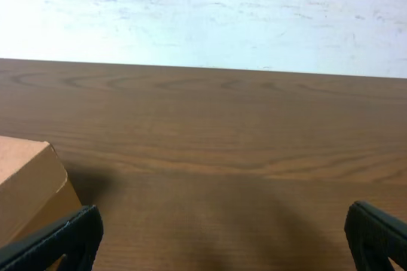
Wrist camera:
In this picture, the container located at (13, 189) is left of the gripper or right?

left

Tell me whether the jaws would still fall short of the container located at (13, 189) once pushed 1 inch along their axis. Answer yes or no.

yes

